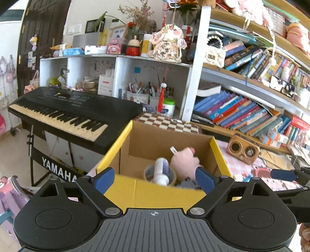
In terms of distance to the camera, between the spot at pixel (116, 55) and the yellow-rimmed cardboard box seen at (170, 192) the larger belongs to the spot at pixel (116, 55).
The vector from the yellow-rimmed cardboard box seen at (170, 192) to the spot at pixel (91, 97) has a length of 68.6 centimetres.
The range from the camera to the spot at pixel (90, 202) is 6.5 centimetres.
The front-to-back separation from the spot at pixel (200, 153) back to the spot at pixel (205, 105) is 29.8 centimetres.
